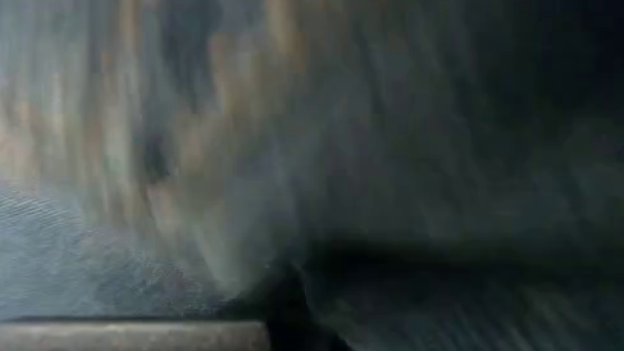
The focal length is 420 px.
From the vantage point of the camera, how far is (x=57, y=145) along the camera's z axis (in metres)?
0.181

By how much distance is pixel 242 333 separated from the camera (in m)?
0.035

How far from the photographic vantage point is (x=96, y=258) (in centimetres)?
19.6

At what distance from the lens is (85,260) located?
19.7 cm

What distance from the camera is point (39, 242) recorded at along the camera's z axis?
0.657 ft

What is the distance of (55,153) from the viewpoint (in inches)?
7.17

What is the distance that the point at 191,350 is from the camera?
35mm

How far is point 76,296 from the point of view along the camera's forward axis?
0.672ft

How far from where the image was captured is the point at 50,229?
0.197 meters
